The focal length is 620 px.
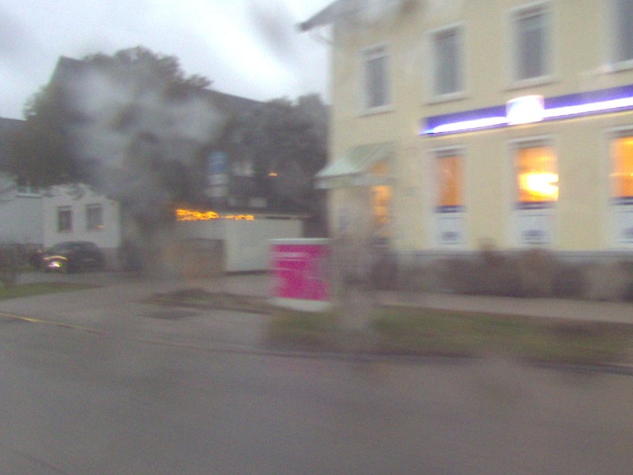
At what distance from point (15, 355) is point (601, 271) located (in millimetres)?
11098

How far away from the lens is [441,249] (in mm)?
18219

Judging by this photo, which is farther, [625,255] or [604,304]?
[625,255]

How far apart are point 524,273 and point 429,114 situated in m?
6.68

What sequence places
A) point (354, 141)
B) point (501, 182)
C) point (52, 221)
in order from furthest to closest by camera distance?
1. point (52, 221)
2. point (354, 141)
3. point (501, 182)

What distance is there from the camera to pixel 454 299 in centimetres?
1433

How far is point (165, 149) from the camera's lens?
23.7 meters

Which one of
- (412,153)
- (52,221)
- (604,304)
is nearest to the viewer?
(604,304)

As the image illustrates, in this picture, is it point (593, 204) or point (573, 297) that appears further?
point (593, 204)

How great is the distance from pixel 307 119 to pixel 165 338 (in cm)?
2015

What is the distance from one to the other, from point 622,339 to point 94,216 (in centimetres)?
3015

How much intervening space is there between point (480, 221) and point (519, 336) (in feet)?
27.3

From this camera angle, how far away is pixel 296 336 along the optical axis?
33.0 feet

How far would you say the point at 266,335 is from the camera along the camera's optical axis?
1033 centimetres

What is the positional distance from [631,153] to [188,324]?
1098 cm

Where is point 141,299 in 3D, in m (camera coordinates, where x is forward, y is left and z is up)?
(18.23, 4.86, -1.68)

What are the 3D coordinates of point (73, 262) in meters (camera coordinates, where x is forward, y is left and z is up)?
(29.74, 10.88, -1.12)

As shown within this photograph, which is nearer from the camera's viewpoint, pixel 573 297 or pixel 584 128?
pixel 573 297

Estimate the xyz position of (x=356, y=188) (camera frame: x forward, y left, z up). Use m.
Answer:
(18.11, -1.19, 1.39)

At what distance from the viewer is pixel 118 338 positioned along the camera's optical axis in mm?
11479

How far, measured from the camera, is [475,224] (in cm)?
1705

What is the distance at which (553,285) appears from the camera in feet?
42.2

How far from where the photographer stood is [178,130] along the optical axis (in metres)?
23.8
